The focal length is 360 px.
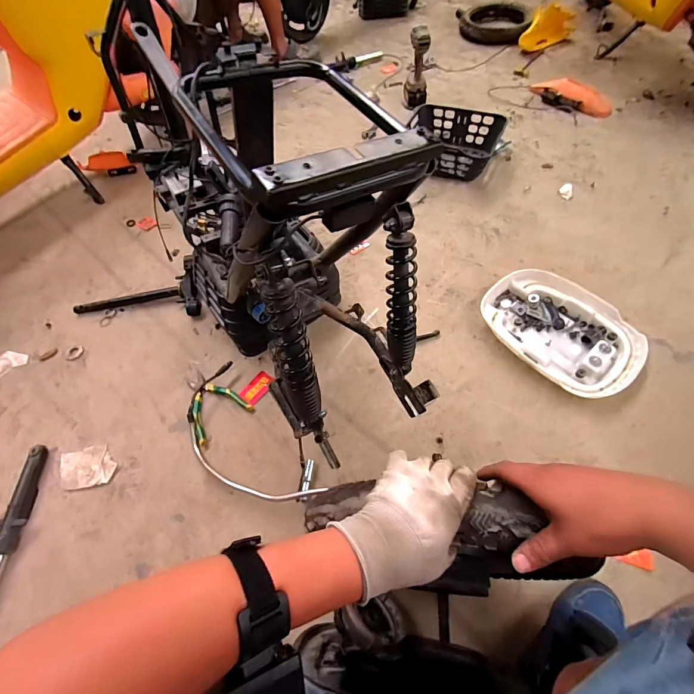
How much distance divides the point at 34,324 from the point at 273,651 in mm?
1273

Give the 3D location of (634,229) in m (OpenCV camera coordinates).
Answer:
(0.951, -0.389, 1.194)

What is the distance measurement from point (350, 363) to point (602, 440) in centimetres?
60.1

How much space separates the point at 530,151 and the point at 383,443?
4.348 feet

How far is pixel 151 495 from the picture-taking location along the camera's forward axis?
797 mm

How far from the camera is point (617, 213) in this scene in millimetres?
1253

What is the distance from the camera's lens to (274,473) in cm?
79.7

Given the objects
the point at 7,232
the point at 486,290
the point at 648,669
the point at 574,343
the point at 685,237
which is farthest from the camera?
the point at 7,232

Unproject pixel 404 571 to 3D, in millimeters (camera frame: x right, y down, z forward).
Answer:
(48, 186, 300)

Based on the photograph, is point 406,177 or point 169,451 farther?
point 169,451

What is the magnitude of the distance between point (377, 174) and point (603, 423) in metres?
0.807

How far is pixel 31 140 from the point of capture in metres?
1.256

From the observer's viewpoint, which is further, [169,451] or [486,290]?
[486,290]

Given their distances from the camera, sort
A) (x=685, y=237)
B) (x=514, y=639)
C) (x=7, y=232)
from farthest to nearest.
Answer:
(x=7, y=232)
(x=685, y=237)
(x=514, y=639)

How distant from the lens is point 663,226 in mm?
1196

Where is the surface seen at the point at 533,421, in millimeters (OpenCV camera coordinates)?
(432, 173, 836)

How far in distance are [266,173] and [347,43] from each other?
100.52 inches

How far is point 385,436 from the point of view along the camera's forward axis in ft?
2.664

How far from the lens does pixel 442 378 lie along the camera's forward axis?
35.69 inches

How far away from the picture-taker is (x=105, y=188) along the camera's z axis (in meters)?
1.495

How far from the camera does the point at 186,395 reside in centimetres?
92.7

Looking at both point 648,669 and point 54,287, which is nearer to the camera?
point 648,669

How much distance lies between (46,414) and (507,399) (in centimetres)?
116.2
